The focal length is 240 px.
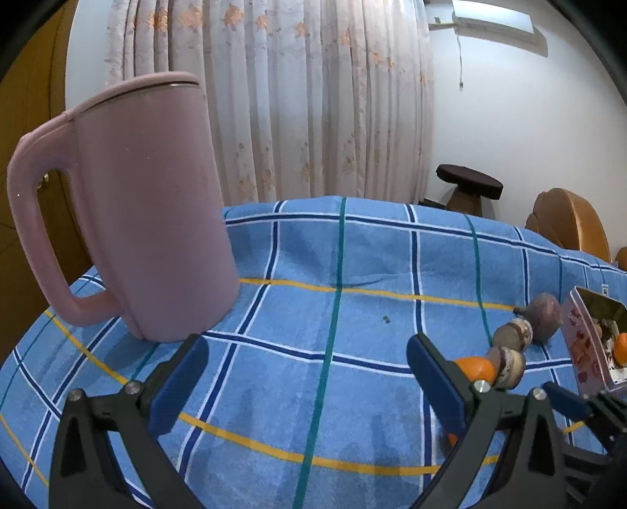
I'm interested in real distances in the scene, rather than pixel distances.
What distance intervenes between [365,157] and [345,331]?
1329 millimetres

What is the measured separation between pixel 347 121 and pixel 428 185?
62.71 inches

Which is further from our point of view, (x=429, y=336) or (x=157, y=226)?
(x=429, y=336)

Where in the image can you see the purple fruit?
[544,316]

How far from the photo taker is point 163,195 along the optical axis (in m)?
0.138

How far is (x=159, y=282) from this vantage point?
16.0cm

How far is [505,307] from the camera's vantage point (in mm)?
198

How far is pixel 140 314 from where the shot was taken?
0.166 metres

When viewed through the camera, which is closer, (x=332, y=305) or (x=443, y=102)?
(x=332, y=305)

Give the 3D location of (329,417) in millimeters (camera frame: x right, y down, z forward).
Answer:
(15, 98, 134)

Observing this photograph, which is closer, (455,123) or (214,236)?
(214,236)

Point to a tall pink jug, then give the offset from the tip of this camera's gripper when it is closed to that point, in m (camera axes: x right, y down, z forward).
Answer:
(145, 212), offset (-0.109, -0.073, 0.003)

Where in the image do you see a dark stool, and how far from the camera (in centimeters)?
[470, 183], 143.6 centimeters

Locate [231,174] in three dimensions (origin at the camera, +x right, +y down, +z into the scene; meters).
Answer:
(-0.281, -0.349, 0.820)

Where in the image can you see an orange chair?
(569,224)

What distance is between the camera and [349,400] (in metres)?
0.144

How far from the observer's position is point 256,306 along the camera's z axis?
0.738 ft

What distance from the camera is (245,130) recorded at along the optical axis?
73.9 centimetres

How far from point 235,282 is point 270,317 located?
57 mm

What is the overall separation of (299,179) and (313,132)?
24.4cm

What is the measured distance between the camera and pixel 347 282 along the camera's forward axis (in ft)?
0.777
